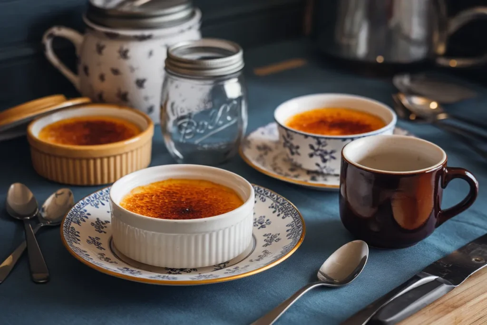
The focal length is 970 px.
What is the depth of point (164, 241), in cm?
59.9
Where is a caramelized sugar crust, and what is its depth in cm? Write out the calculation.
Location: (181, 200)
Endpoints: (121, 201), (240, 199)
Span in pixels = sqrt((240 - 121)**2 + (201 - 199)**2) = 119 px
Real span ~ 8.0 cm
Distance = focal length * real span / span in pixels = 970 * 8.0 / 119 = 65.2 cm
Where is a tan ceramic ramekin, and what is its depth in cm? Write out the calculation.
Location: (92, 156)
Endpoints: (32, 156), (150, 142)
Span in pixels = sqrt((150 - 32)**2 + (156 - 142)**2) = 119 px
Real span ~ 9.1 cm
Distance = focal length * real span / span in pixels = 970 * 9.1 / 119 = 74.2 cm
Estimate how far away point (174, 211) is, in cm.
63.3
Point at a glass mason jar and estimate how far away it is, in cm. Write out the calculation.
Location: (203, 101)
Endpoints: (200, 163), (206, 39)
Span in pixels = sqrt((206 - 200)**2 + (163 - 39)**2) = 124 px
Real span ~ 9.9 cm
Distance = focal length * real span / span in pixels = 970 * 9.9 / 124 = 77.4 cm
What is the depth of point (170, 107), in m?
0.771
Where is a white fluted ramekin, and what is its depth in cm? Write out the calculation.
Location: (182, 231)
Endpoints: (112, 223), (252, 222)
Span in pixels = sqrt((252 - 112)**2 + (223 - 222)**2) = 140 px
Real span ~ 8.8 cm
Distance = focal length * real span / span in pixels = 970 * 8.8 / 140 = 61.0 cm
